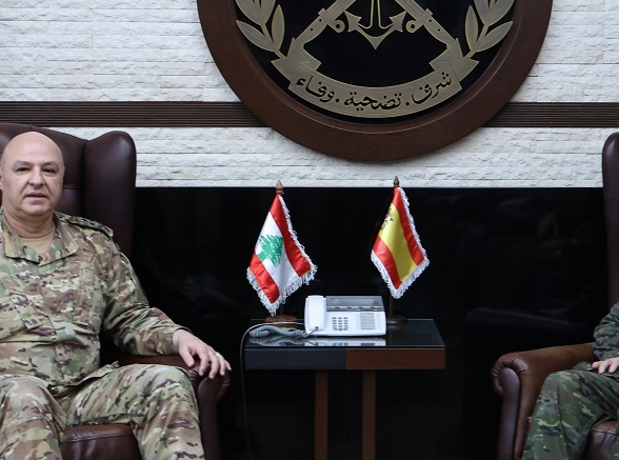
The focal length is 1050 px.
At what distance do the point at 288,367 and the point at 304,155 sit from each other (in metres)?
0.89

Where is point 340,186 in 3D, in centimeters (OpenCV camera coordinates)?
(11, -15, 362)

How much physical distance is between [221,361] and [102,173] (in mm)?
750

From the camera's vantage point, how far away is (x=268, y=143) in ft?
12.0

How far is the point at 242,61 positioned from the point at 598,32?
125cm

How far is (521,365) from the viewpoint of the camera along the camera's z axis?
305 cm

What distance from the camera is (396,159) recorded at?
3.61 m

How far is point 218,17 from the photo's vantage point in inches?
141

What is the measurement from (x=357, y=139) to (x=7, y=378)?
1394 mm

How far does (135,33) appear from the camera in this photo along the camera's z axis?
3.62 m

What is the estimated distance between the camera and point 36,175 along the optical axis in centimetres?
306

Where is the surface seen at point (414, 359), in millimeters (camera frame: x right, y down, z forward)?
(305, 376, 3062)

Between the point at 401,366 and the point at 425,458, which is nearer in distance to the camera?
the point at 401,366

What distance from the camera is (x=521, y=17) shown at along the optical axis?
3555 mm

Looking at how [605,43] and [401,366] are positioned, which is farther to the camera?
[605,43]

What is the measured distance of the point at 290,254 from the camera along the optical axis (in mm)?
3397

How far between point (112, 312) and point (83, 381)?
0.25 metres

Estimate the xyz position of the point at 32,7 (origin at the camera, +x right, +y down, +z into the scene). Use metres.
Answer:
(-0.96, -0.77, 3.62)

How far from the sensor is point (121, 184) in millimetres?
3322

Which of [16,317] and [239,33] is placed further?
[239,33]

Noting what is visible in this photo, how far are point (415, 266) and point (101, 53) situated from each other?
131 centimetres
